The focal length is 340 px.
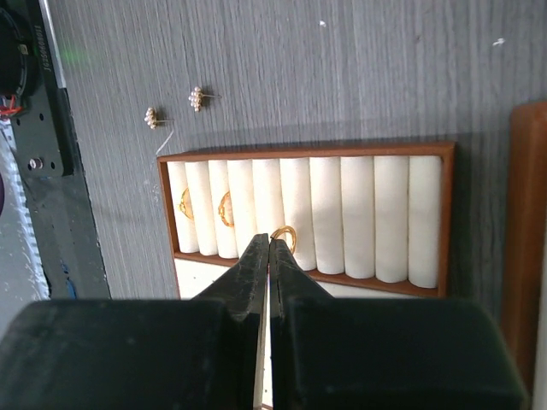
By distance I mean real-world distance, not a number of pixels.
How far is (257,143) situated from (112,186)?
0.142 metres

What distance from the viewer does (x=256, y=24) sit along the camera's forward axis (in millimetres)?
171

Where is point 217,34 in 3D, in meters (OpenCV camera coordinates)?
(-0.032, -0.094, 0.184)

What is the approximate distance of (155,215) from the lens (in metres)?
0.245

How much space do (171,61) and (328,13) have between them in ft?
0.337

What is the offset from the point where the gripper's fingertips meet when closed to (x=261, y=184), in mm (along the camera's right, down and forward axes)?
(-4, -28, 16)

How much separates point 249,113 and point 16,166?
279 mm

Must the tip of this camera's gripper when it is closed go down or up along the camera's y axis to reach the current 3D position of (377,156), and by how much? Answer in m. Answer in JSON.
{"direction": "up", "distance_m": 0.038}

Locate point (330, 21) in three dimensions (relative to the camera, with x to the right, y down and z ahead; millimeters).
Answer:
(26, -84, 153)

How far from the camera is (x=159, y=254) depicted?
0.830 ft

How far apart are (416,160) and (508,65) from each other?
49 millimetres

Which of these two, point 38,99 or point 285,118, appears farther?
point 38,99

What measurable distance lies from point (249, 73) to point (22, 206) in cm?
30.2

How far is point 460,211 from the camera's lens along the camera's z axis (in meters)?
0.144

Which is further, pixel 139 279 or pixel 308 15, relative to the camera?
pixel 139 279

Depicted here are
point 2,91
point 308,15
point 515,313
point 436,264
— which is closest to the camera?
point 515,313

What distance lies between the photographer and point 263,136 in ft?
0.605

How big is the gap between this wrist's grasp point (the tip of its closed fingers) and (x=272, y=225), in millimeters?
20

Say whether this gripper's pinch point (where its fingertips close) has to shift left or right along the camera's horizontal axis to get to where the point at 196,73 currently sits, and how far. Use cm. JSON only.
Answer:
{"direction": "left", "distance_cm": 4.4}

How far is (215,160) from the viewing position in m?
0.177

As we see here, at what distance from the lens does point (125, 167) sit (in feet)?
0.820

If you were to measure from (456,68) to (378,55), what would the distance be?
0.107 ft

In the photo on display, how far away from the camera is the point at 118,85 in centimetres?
23.4

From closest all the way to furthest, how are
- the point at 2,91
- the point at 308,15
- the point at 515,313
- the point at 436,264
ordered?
1. the point at 515,313
2. the point at 436,264
3. the point at 308,15
4. the point at 2,91

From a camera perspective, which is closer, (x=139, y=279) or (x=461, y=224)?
(x=461, y=224)

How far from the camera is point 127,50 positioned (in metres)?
0.221

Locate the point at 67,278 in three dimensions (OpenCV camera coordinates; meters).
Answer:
(-0.206, 0.074, 0.328)
